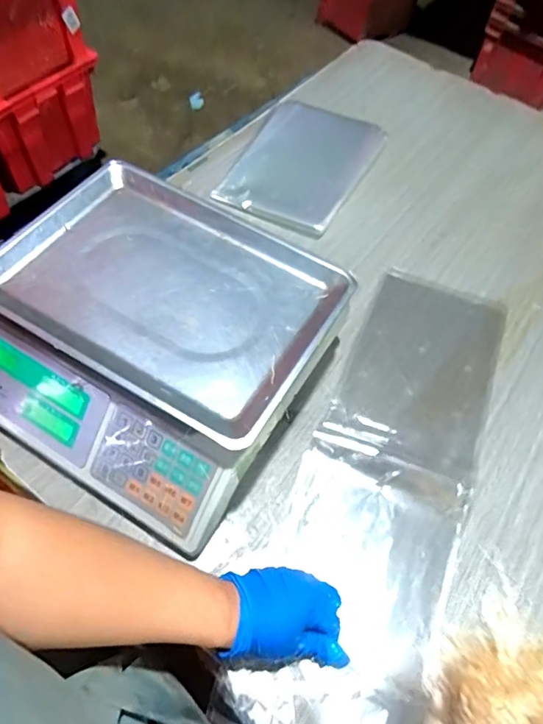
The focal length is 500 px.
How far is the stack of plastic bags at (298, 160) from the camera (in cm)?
84.2
